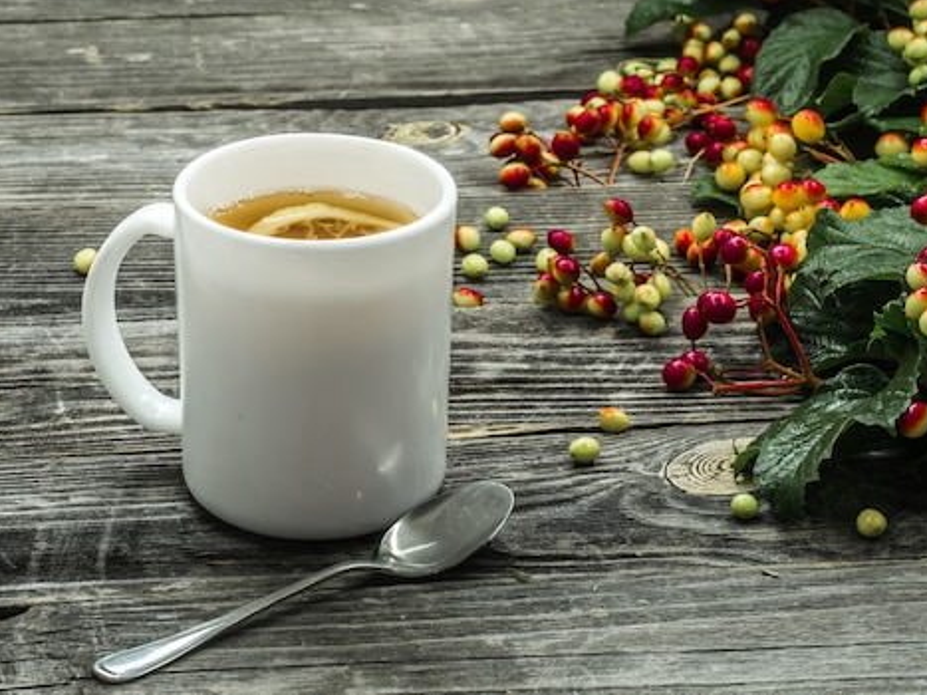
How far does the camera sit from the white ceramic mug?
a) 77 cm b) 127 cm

a

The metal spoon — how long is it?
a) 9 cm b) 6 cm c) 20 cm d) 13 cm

d

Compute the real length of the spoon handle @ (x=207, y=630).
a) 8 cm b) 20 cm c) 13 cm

a

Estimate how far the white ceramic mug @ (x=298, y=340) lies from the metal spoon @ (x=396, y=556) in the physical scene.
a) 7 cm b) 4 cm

a

